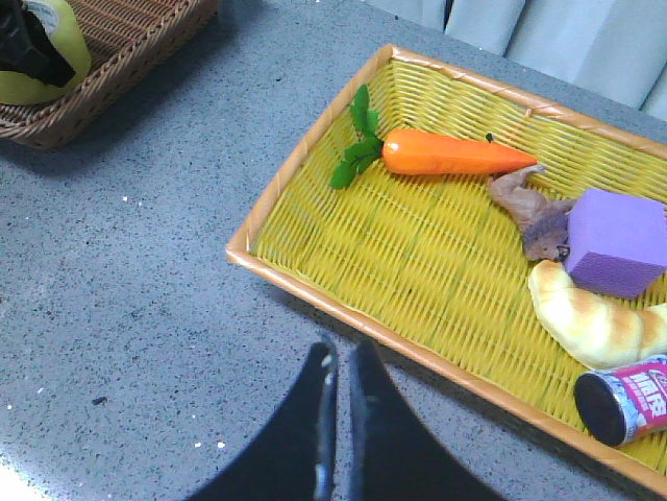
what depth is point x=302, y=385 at Approx. 9.1 centimeters.
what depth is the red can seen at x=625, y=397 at Approx. 32.4 centimeters.
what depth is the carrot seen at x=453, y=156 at Approx. 45.6 centimeters.
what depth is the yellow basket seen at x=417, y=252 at Approx. 43.9 centimeters.
